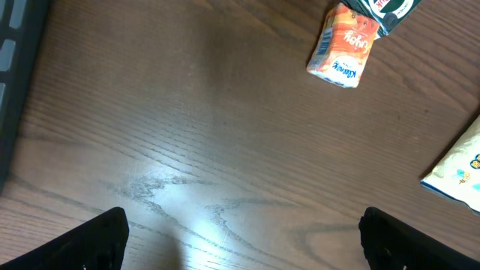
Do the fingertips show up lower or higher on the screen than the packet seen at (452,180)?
lower
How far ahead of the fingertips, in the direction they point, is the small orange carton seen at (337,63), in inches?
7.4
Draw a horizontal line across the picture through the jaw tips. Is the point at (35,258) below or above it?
below
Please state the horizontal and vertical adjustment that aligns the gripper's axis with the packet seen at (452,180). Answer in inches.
right by 11.1, down by 4.8
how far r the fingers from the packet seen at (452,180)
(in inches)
14.2
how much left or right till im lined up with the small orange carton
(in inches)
right by 3.9
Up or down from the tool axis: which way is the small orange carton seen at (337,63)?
up
